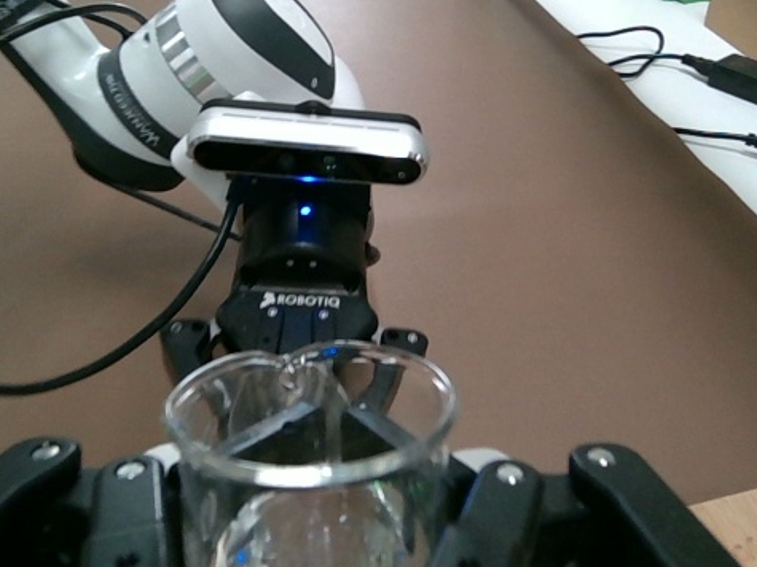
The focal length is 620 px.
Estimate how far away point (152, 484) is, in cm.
10.5
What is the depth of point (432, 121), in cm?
66.2
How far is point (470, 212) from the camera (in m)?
0.538
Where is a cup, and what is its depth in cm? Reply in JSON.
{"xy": [311, 448], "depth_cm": 12.8}
